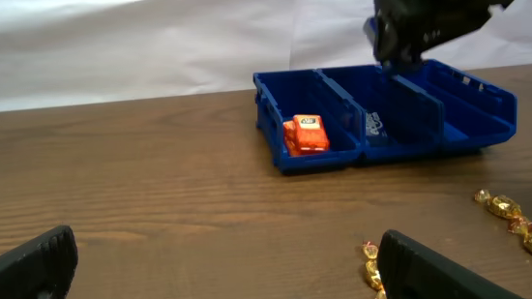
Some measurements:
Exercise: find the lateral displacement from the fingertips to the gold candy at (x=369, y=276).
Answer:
12.0 cm right
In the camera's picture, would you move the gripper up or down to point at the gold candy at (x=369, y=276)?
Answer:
down
